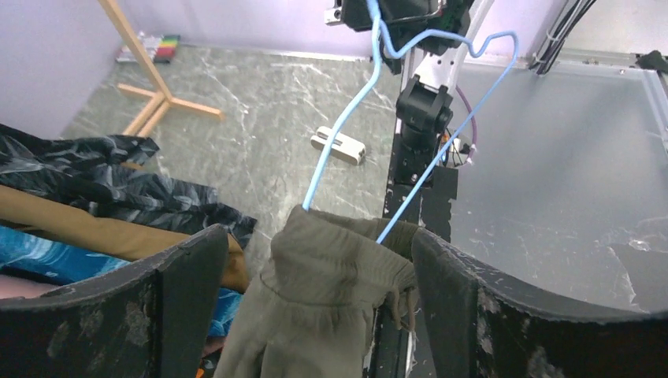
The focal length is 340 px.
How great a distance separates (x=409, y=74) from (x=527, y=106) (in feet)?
0.838

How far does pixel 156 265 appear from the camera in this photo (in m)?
0.094

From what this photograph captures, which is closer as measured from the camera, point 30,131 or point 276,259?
point 276,259

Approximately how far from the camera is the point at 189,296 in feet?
0.352

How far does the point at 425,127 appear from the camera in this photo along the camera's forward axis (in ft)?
1.790

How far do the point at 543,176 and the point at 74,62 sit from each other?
3.257ft

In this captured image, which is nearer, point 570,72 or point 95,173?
point 95,173

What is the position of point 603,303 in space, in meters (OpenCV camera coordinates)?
(0.396, 0.165, 0.494)

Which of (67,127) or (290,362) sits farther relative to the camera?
(67,127)

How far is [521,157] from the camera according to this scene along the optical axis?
2.081 feet

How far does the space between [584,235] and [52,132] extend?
1.037 m

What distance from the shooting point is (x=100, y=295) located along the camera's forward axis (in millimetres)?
72

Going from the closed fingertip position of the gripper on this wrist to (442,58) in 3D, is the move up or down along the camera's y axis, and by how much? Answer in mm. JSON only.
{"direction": "up", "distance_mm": 217}

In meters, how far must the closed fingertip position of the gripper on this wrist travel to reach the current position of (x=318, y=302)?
0.061

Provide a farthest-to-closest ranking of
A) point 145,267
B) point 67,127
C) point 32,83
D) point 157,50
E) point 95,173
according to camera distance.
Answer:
1. point 157,50
2. point 67,127
3. point 32,83
4. point 95,173
5. point 145,267

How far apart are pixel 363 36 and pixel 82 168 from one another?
64.1 cm

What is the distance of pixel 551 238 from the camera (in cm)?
54.9

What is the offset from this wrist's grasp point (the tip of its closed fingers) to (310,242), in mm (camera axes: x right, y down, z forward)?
(-6, 10, 33)

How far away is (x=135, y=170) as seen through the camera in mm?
588

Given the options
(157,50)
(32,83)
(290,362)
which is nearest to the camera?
(290,362)

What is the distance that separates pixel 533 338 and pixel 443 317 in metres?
0.049

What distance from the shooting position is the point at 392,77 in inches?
30.03

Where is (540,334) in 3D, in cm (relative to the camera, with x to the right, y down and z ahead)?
(3.5, 2.4, 5.6)

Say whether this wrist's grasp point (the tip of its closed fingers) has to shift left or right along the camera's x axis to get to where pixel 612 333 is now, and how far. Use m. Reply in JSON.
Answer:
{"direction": "right", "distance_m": 0.044}

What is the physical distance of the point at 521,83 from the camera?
73.2 centimetres

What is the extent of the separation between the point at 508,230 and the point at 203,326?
55.4cm

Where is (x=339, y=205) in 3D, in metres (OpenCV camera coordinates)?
(0.012, 0.026, 0.602)
